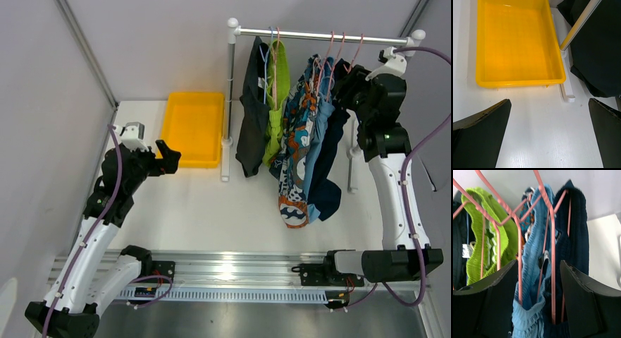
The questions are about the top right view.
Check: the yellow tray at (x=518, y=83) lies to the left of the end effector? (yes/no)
Yes.

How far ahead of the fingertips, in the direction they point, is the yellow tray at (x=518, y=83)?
About 5.8in.

